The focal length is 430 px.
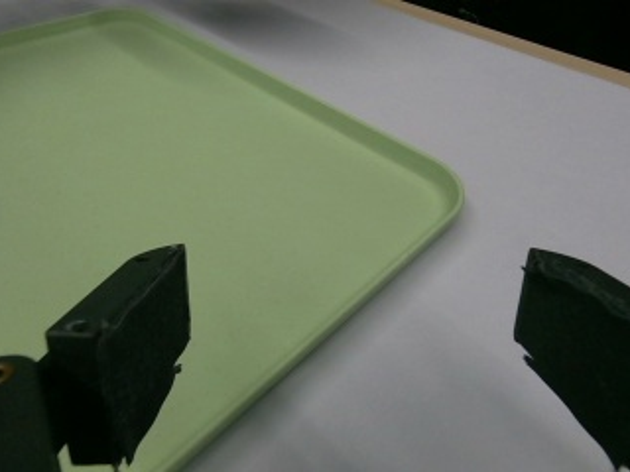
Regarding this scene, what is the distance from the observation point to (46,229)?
21.8 cm

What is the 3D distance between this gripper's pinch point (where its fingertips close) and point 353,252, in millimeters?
101

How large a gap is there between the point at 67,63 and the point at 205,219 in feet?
0.73

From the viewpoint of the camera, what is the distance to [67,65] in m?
0.34

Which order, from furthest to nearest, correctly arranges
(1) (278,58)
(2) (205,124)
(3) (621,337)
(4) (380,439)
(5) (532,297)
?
(1) (278,58)
(2) (205,124)
(4) (380,439)
(5) (532,297)
(3) (621,337)

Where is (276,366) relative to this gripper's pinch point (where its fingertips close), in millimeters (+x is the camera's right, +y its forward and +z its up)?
(-22, 50, -43)

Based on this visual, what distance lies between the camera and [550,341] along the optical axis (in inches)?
3.41

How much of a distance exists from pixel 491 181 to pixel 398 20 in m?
0.26

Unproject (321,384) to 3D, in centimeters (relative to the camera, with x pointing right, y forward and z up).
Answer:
(0.3, 16.9, -5.9)

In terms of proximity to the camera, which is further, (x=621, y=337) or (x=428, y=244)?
(x=428, y=244)

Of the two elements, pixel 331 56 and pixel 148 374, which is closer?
pixel 148 374

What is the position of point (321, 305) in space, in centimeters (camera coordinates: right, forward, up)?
(0.3, 19.2, -3.1)

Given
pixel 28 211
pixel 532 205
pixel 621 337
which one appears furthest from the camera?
pixel 532 205

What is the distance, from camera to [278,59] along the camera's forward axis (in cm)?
36.3

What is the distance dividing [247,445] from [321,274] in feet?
0.27

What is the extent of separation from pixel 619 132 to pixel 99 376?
0.36 metres

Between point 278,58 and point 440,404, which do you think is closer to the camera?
point 440,404

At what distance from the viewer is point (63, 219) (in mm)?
222

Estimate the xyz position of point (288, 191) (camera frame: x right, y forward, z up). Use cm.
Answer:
(-1.5, 24.3, 2.5)

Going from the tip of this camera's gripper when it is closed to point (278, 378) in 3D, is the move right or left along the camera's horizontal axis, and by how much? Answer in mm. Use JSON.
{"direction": "left", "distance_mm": 21}

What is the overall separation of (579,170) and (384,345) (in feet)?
0.61

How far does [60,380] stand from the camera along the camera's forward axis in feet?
0.21

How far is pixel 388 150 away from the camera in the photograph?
0.26m

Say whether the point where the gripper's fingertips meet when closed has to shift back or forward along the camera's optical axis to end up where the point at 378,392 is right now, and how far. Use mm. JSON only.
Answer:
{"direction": "forward", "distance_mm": 54}

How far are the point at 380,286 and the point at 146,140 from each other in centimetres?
17.8

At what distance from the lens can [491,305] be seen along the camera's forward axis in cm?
19.7

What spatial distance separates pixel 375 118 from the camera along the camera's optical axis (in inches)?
11.96
